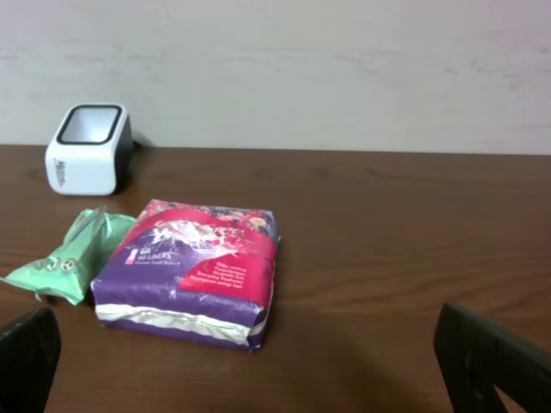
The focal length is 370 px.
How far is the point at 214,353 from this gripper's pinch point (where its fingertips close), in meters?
0.198

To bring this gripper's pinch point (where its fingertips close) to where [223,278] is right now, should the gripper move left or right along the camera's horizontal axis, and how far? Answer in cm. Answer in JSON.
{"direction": "left", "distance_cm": 2.8}

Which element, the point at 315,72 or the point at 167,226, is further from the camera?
the point at 315,72

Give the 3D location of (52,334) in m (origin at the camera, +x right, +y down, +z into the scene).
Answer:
(-0.054, 0.031, 0.085)

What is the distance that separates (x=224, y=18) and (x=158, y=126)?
0.190m

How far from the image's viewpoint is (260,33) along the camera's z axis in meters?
0.517

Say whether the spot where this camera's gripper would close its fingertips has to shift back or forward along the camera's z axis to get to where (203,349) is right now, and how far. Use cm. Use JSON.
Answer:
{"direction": "forward", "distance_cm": 18.3}

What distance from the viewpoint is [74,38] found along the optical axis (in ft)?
1.667

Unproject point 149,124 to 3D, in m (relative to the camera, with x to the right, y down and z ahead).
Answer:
(-0.201, -0.131, 0.577)

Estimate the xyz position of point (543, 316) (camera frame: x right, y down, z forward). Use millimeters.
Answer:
(222, 91, 329)

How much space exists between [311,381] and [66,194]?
37.7 cm

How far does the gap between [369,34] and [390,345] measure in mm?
415

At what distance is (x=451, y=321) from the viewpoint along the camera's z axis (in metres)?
0.093

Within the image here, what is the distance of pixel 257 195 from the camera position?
1.566 ft

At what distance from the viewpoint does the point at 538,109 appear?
1.925ft

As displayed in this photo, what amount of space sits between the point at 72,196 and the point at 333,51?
1.328ft

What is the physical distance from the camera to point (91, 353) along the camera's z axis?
266 millimetres

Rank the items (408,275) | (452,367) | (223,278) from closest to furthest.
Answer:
(452,367) → (223,278) → (408,275)

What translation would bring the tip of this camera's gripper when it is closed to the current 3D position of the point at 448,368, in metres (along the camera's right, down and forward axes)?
(0.051, 0.005, 0.000)

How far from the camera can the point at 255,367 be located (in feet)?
0.878

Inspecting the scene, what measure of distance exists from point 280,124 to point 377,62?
162mm

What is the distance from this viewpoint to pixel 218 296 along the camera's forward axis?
0.252 meters

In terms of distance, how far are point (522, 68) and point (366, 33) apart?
9.06 inches

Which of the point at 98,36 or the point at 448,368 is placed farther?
the point at 98,36

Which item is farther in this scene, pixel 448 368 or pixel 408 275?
pixel 408 275

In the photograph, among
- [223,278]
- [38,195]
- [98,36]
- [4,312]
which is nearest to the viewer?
[223,278]

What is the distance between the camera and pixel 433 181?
0.529m
